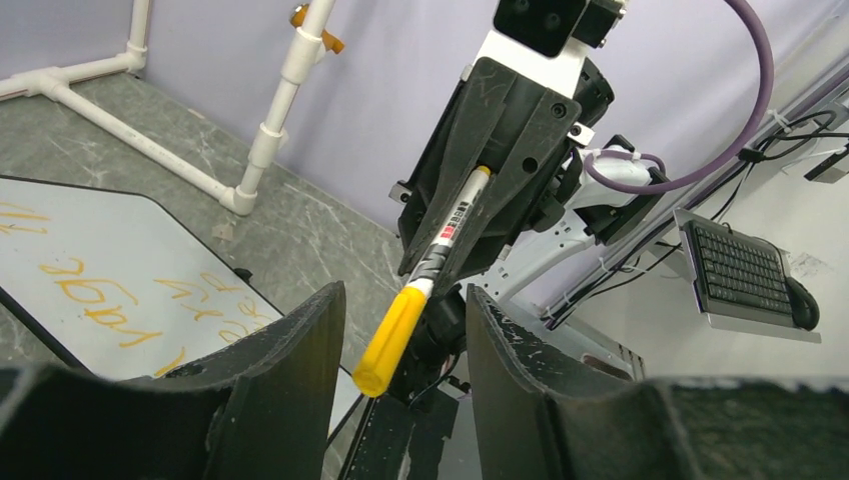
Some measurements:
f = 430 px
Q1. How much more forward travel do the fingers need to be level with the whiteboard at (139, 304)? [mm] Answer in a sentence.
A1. The fingertips would draw level with the whiteboard at (139, 304) after a forward move of 127mm.

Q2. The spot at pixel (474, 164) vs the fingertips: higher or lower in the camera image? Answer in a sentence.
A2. The spot at pixel (474, 164) is higher in the camera image.

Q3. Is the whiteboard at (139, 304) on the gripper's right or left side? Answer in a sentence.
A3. Relative to the gripper, the whiteboard at (139, 304) is on the left.

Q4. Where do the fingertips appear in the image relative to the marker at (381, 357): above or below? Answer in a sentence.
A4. The fingertips appear above the marker at (381, 357) in the image.

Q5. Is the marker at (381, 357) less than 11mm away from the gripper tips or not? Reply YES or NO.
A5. NO

